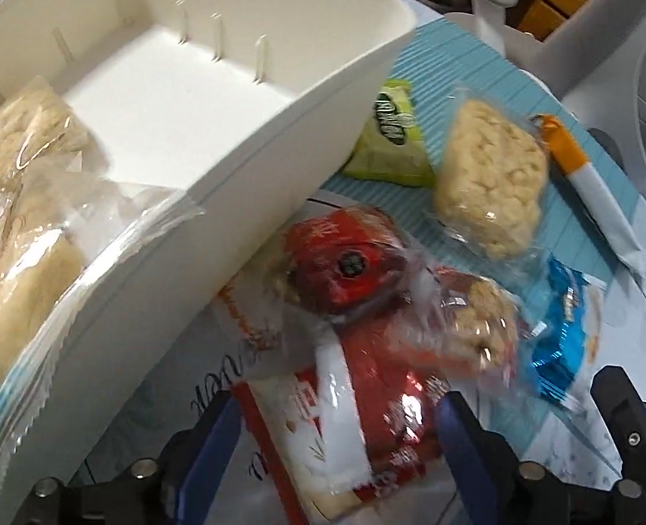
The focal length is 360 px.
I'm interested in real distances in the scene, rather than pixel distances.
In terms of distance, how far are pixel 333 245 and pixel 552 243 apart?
14.7cm

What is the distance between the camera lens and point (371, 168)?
0.177 m

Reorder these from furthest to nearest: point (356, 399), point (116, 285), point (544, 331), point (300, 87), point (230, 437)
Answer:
1. point (300, 87)
2. point (544, 331)
3. point (356, 399)
4. point (230, 437)
5. point (116, 285)

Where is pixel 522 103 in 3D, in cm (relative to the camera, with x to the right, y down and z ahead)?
(15.1, -12.8, 23.0)

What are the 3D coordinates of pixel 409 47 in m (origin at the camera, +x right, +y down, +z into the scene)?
(0.062, -0.162, 0.231)

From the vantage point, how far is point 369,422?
4.57 inches

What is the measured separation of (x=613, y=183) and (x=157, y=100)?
33.6 centimetres

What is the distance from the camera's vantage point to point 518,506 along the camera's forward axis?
5.9cm

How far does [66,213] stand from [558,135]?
243mm

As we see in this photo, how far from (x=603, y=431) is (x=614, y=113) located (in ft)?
1.086

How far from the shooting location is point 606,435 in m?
0.154

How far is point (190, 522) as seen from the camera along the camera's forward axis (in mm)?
63

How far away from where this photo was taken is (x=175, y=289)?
0.104 meters

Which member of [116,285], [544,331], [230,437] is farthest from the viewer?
[544,331]

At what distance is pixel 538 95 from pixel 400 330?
0.248 meters

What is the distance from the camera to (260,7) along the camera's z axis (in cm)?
15.4

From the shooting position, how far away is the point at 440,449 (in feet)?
0.356

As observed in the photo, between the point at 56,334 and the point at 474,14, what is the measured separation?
474 mm

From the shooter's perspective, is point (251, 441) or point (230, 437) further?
point (251, 441)

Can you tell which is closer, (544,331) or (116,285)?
(116,285)

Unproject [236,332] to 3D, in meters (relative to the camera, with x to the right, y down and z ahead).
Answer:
(-0.038, 0.030, 0.153)

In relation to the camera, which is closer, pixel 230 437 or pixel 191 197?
pixel 191 197

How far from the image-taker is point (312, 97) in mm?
90
